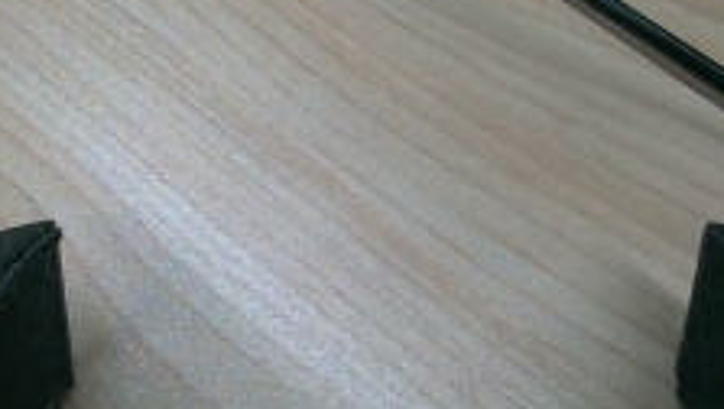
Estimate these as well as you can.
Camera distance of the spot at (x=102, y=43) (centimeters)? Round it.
12
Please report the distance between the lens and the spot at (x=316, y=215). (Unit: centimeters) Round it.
11
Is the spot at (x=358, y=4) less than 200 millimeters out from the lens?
Yes.
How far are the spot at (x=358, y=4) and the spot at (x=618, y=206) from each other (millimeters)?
57
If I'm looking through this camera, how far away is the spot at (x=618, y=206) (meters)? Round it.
0.11
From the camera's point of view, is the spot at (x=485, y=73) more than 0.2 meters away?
No.
